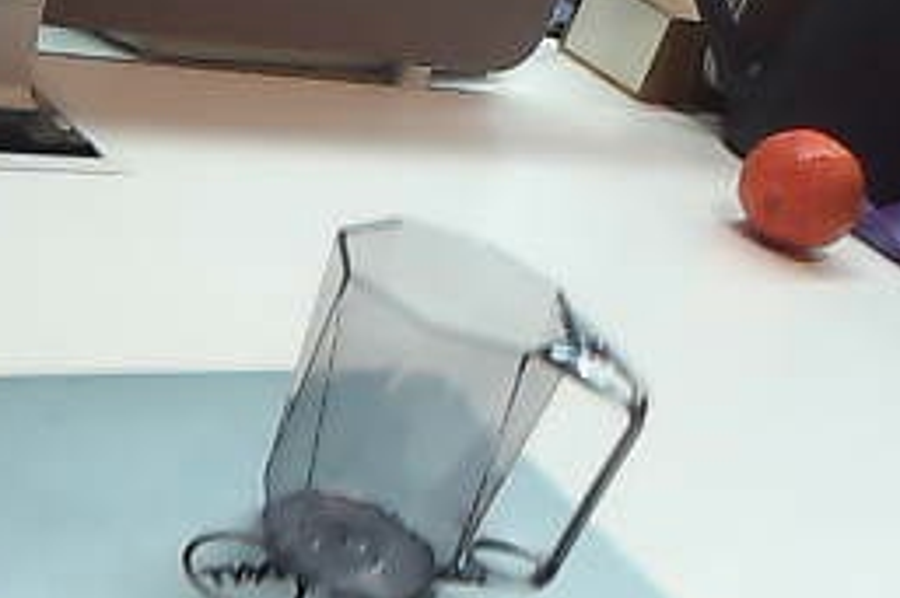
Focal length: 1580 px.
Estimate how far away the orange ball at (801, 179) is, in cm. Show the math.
Physical size ≈ 7.6 cm
Opposite edges: (801, 131), (801, 250)
Size in the image = 250 - 131 = 119 px
Depth = focal length × physical size / size in the image = 1580 × 7.6 / 119 = 100.9 cm
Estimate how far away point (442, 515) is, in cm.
49.4
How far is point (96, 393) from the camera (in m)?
0.567
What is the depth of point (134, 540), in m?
0.497
